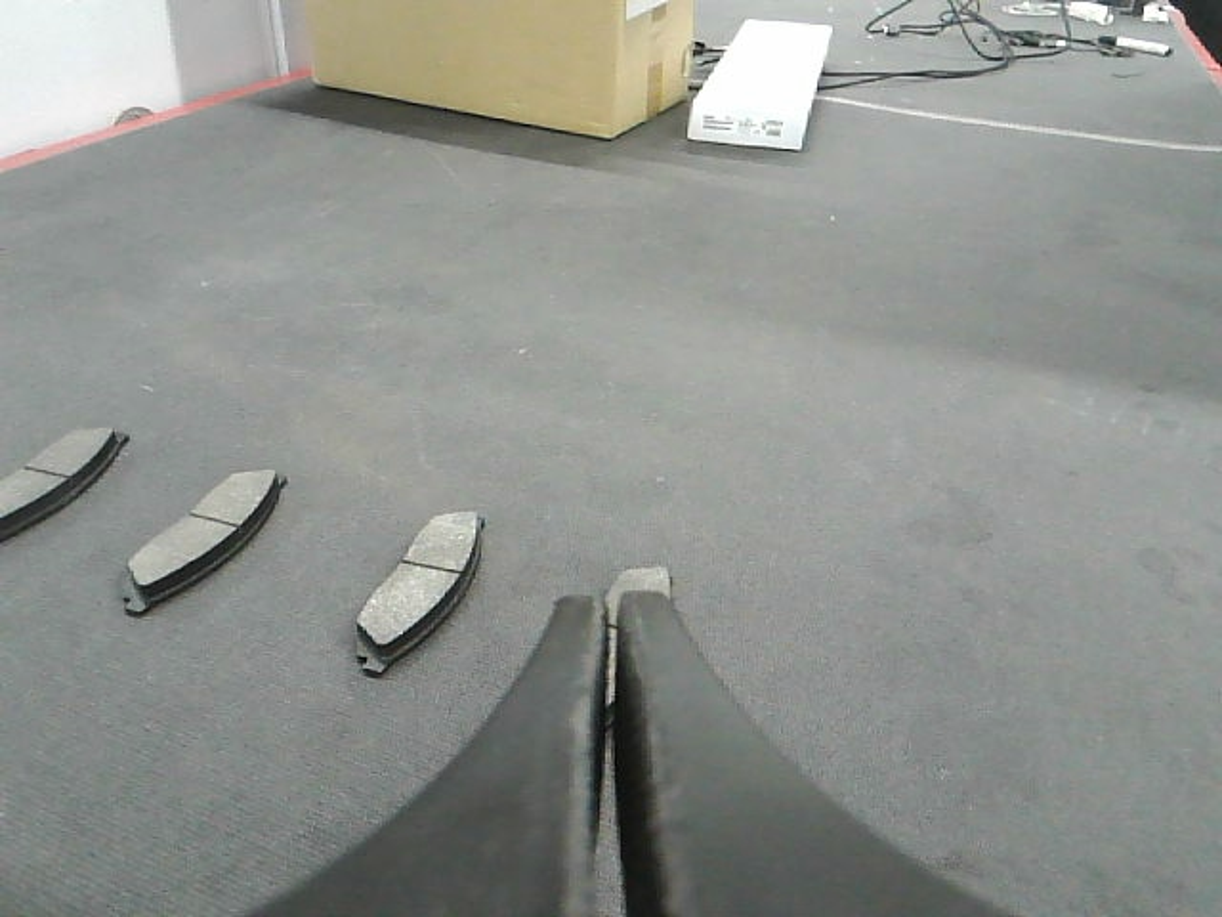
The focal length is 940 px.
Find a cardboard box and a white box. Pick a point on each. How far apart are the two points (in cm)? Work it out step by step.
Cardboard box: pixel (592, 67), depth: about 111.2 cm
White box: pixel (753, 104), depth: about 114.2 cm
Offset in the image plane: about 19.5 cm
Depth offset = 114.2 - 111.2 = 3.0 cm
Straight-line distance = sqrt(offset in the image plane^2 + depth offset^2) = sqrt(19.5^2 + 3.0^2) = 19.7 cm
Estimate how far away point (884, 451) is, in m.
0.60
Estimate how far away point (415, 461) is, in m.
0.57
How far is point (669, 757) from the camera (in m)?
0.08
